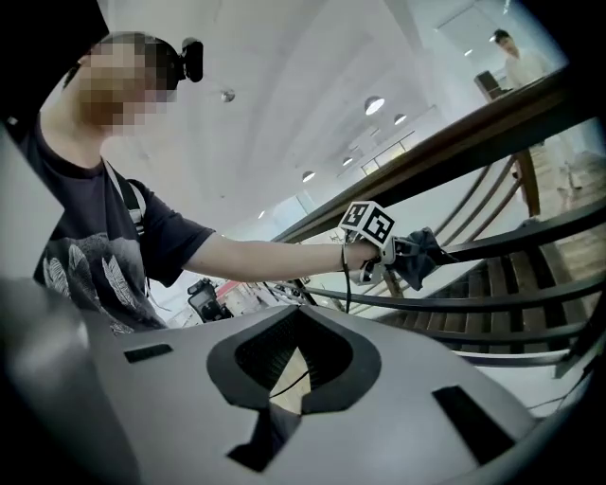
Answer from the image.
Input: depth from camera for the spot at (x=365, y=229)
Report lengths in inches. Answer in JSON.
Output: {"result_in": 9.6}
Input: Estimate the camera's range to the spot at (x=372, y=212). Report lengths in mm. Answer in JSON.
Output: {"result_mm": 243}
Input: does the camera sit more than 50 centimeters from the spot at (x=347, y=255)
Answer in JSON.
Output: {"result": false}
